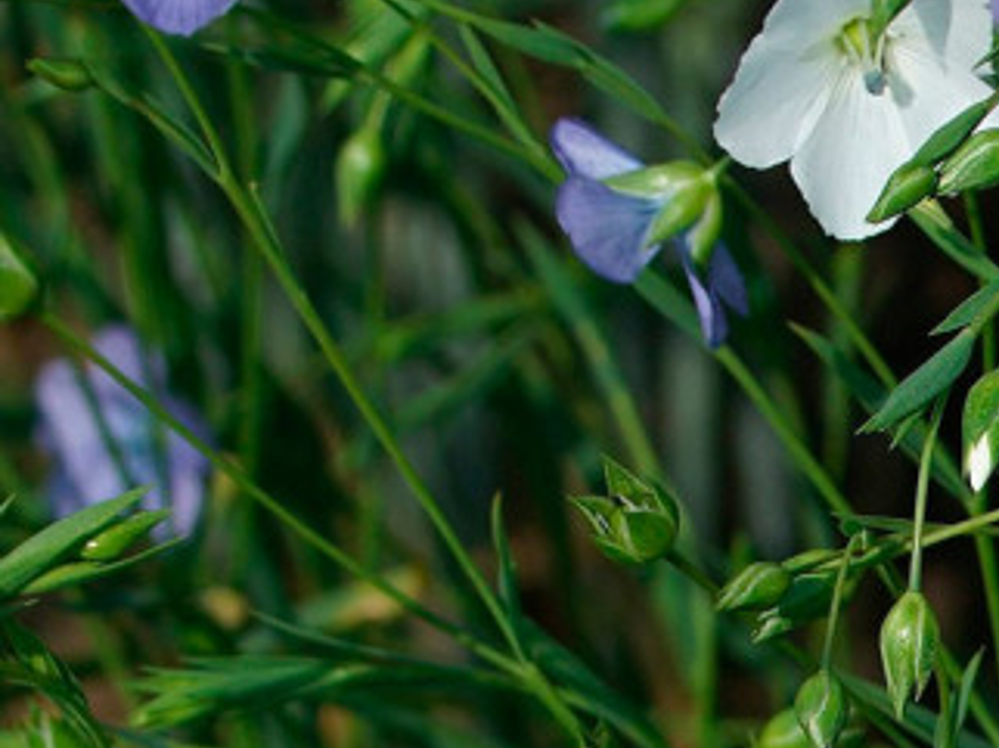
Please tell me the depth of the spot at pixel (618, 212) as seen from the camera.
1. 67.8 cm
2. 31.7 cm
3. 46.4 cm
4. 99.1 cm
2.
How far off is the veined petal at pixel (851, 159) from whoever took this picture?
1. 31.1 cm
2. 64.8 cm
1.
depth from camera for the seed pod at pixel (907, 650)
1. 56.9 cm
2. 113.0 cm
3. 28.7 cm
3.
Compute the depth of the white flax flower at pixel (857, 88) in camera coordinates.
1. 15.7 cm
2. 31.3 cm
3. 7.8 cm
2.
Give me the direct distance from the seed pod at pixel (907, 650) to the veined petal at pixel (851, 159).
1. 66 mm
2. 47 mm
2.
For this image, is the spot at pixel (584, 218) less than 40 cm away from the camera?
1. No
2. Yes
2.
